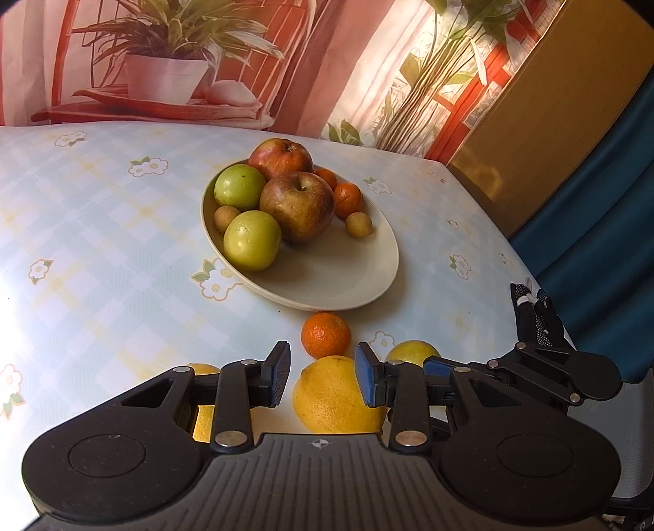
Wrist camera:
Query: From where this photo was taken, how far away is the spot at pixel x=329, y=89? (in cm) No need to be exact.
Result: 50 centimetres
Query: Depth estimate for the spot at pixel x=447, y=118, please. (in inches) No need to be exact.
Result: 24 inches
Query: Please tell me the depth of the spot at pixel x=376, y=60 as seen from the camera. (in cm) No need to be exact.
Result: 47 centimetres
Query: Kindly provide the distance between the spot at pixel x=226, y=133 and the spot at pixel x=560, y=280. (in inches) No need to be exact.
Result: 32 inches
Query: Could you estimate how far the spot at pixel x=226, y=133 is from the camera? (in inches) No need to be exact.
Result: 15 inches
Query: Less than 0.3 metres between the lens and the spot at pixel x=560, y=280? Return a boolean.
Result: False
